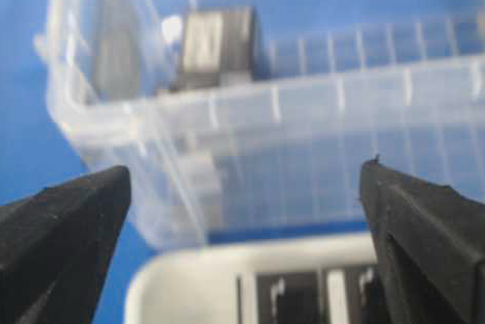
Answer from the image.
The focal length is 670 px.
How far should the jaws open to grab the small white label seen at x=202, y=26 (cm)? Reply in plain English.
Maybe 2.6 cm.
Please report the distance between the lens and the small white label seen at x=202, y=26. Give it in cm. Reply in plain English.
It's 48.3 cm away.
